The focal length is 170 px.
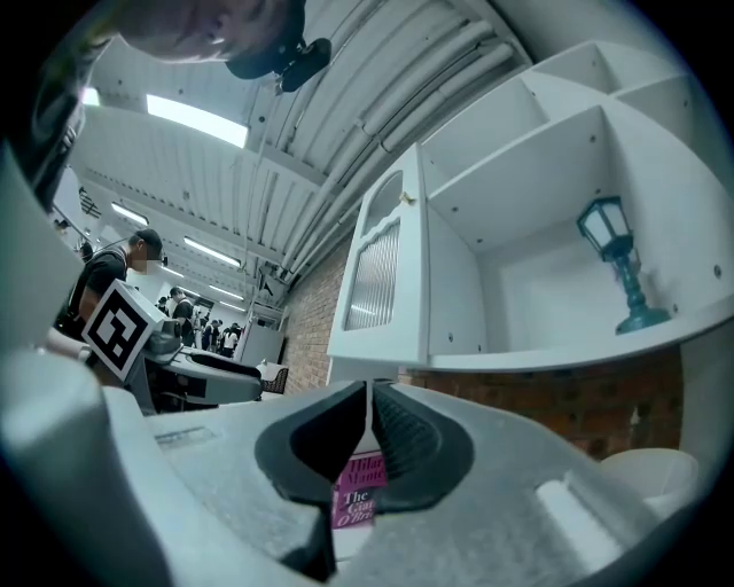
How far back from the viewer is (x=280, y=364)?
224.5 centimetres

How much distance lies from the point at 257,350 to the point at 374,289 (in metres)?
2.400

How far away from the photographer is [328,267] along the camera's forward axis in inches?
73.61

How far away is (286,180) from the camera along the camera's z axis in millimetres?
1624

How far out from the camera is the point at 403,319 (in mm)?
246

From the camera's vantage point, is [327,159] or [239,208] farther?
[239,208]

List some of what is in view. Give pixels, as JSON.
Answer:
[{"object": "pink book", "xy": [353, 500]}]

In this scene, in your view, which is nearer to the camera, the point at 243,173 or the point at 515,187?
the point at 515,187

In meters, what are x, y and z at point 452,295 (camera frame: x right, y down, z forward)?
(0.146, 0.004, 0.286)

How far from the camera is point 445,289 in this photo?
0.275 meters

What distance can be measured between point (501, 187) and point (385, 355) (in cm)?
37.6

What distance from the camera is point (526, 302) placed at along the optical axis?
11.98 inches

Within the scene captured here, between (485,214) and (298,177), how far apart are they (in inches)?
66.59

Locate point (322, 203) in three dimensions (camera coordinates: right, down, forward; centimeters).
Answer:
(-41.9, -82.0, 145.4)

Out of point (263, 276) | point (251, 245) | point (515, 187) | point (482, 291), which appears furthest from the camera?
point (263, 276)

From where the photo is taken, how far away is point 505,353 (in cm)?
13.9

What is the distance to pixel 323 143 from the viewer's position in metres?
1.248

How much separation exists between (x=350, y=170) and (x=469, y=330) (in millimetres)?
1603
